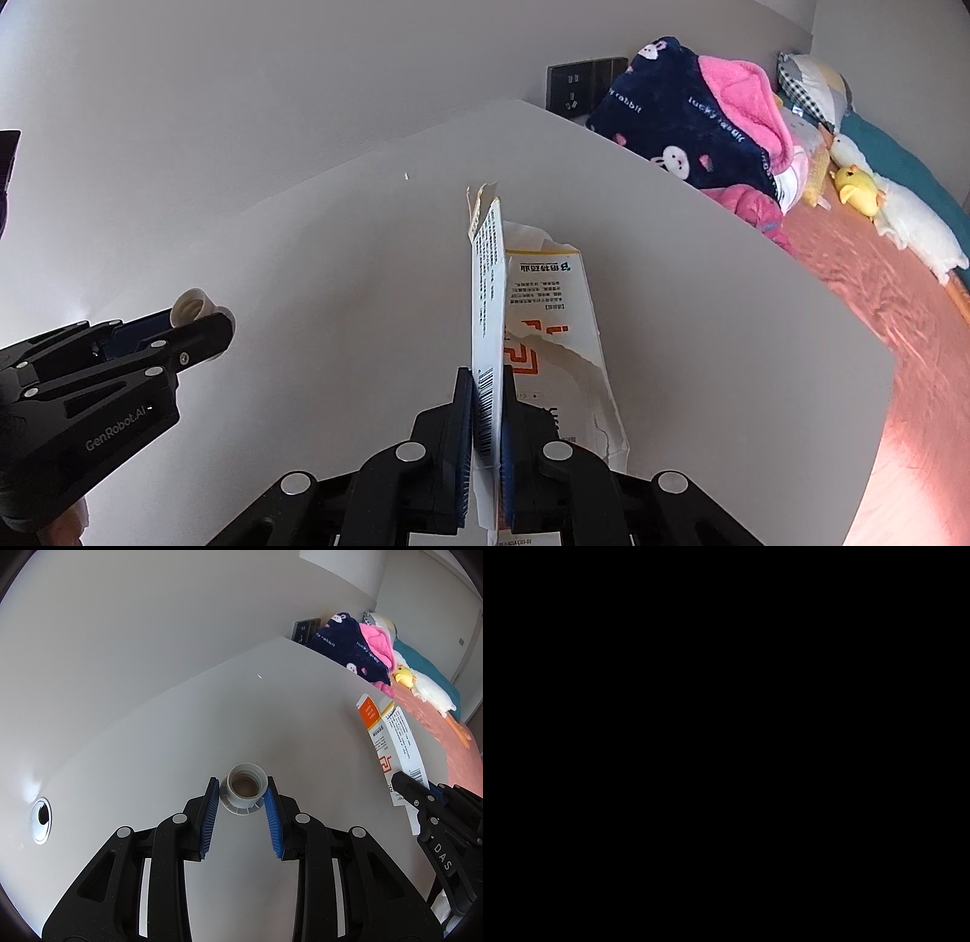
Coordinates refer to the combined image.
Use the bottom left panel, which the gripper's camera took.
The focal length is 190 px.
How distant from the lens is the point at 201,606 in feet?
0.648

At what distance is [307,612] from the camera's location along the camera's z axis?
40.4 centimetres

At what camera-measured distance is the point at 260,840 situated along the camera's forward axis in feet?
0.483

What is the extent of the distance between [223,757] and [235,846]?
0.296 feet

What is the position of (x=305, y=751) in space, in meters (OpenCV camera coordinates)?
(0.072, 0.011, 0.206)

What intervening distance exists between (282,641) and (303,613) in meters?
0.134

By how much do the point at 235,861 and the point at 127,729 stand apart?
7.69 inches

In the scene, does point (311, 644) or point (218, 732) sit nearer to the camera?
point (218, 732)

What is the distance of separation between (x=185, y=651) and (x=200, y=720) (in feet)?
0.351

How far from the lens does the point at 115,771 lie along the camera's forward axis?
0.171 metres

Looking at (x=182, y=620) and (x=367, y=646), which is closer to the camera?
(x=182, y=620)

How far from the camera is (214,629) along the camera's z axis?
243mm

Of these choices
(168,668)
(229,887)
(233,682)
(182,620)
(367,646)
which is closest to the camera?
(229,887)

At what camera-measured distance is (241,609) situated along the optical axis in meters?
0.251

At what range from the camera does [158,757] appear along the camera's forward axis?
187mm

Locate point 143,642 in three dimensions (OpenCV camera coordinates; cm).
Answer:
(-11.6, -11.6, 17.3)

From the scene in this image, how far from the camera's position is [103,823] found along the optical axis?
135 millimetres
